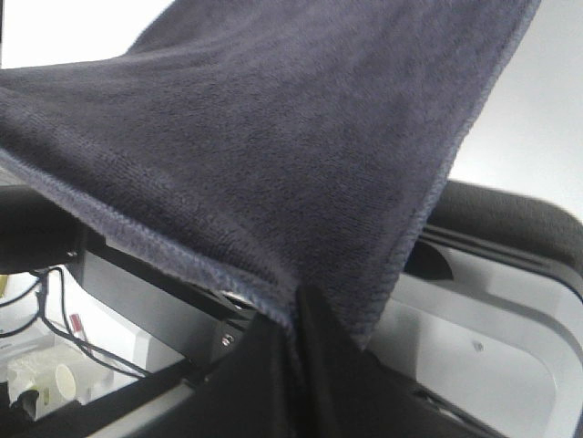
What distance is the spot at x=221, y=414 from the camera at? 0.07 meters.
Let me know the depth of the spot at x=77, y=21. 0.54 meters.
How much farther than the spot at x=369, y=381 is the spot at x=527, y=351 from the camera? 0.36 meters.
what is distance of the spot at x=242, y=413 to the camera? 0.07 meters.
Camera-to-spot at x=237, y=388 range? 0.07 meters.
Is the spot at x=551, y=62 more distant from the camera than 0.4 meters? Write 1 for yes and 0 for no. 0
